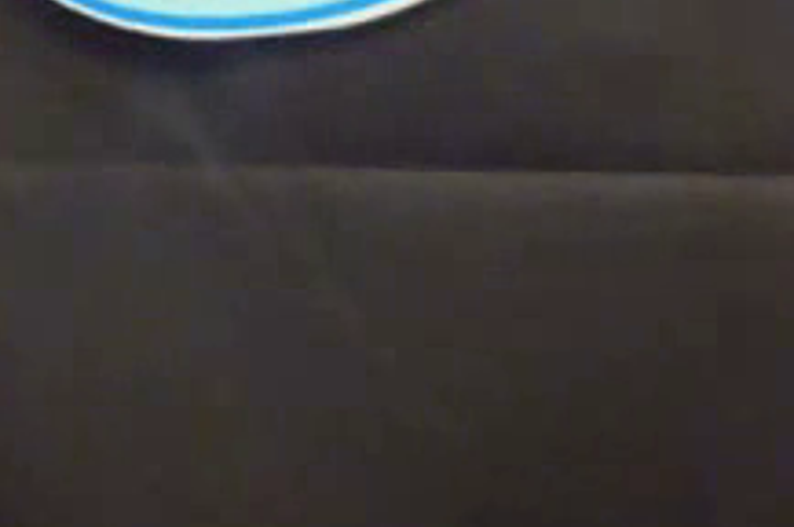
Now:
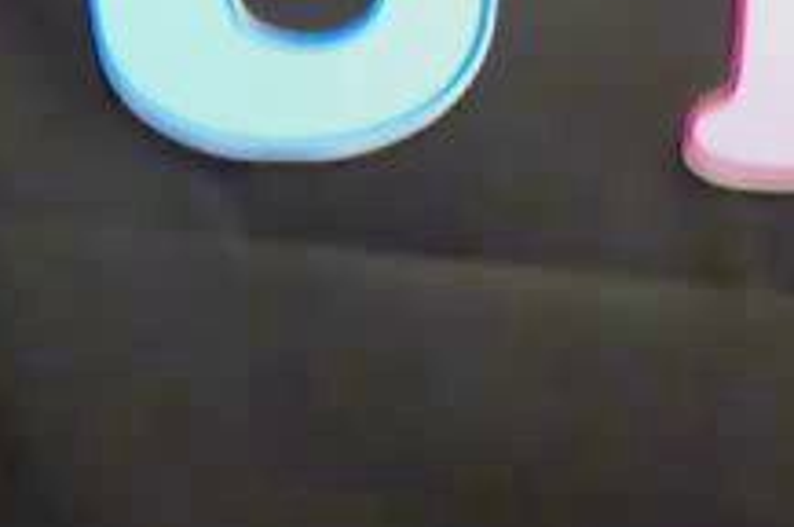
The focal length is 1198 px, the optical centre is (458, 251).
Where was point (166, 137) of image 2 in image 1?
[89, 20]
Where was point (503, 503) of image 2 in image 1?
[652, 512]
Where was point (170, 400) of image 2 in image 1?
[154, 401]
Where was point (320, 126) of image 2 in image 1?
out of view
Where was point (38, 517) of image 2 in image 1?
out of view
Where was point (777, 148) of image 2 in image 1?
out of view
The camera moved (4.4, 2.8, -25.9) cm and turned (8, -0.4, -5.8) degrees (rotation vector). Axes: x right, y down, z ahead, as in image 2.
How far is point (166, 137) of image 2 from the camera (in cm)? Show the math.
Match in image 1: (89, 20)
Lens distortion: too large to triangulate
Depth by eye ≈ 77.4 cm
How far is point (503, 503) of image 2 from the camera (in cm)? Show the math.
Match in image 1: (652, 512)
Lens distortion: too large to triangulate
Depth by eye ≈ 75.5 cm
